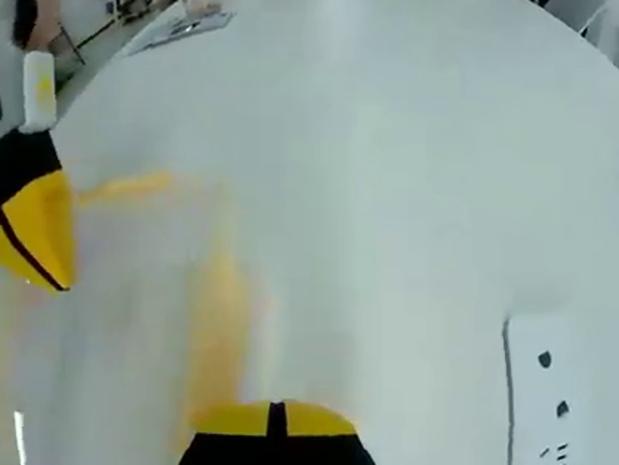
Give me the range from the camera to the surface at (58, 464).
A. 20.2 cm
B. 11.3 cm
Answer: B
Give me the range from the camera to the surface at (513, 212).
A. 18.2 cm
B. 10.7 cm
C. 30.8 cm
Answer: A
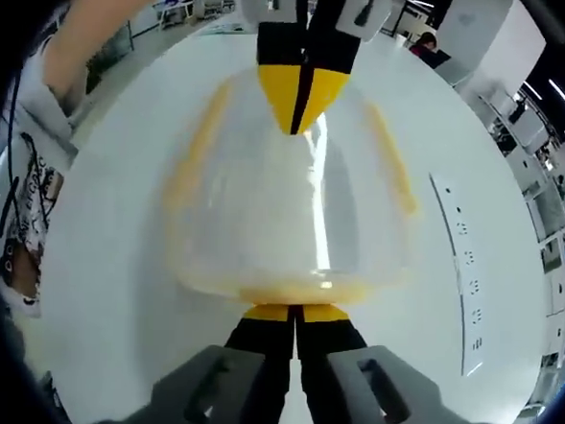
Give me the range from the camera to the surface at (187, 250).
A. 10.8 cm
B. 15.4 cm
Answer: B
Give me the range from the camera to the surface at (168, 75).
A. 28.1 cm
B. 13.2 cm
Answer: A
